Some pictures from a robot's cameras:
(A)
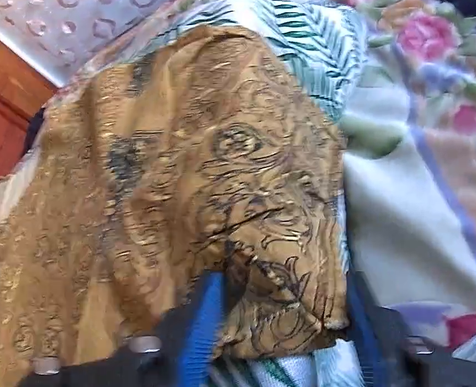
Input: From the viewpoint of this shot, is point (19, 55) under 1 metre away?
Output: No
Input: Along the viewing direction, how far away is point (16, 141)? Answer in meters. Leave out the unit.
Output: 1.15
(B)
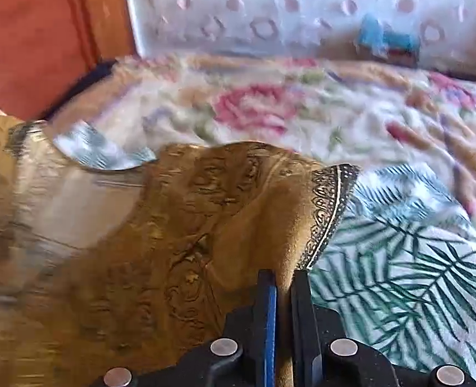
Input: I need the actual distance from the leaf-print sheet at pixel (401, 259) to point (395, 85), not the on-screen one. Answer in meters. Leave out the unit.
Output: 0.93
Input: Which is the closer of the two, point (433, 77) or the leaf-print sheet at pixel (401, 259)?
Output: leaf-print sheet at pixel (401, 259)
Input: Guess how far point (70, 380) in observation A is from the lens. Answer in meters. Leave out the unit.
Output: 0.07
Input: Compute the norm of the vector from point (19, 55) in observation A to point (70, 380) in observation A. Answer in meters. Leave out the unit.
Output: 2.42
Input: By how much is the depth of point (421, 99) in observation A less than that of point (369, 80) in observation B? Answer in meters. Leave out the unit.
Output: 0.57
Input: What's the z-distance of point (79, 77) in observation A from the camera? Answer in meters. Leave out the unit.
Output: 1.27
